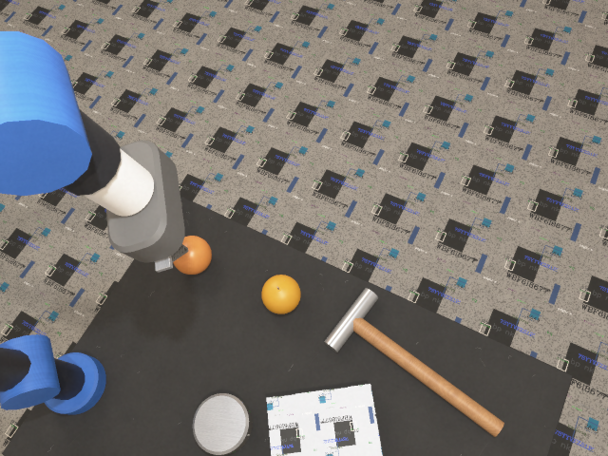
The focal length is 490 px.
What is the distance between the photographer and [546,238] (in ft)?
5.544

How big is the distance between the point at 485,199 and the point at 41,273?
5.394 feet

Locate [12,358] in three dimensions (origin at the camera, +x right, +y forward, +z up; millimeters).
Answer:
(-370, 627, -166)

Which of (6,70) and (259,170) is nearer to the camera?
(6,70)

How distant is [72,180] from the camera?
1.093 ft

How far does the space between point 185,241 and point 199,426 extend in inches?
11.33

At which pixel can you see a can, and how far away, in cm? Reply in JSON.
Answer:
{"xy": [222, 424], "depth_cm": 72.5}

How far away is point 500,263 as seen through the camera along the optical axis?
5.478ft

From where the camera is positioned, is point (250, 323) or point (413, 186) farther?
point (413, 186)

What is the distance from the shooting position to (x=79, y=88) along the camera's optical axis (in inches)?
85.70

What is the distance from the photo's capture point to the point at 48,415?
0.789 metres

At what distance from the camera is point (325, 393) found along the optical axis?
0.732 meters

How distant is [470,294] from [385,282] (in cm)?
28.2

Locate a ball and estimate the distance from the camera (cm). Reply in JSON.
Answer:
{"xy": [194, 256], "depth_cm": 81.3}

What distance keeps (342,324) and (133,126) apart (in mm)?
1603

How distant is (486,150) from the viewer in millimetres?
1853

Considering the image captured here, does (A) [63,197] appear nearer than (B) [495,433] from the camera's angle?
No

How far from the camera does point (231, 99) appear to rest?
81.53 inches

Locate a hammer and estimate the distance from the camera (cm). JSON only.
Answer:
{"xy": [408, 361], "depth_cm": 74.6}

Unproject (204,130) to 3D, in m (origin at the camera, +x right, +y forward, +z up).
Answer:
(-0.406, 2.017, 0.398)
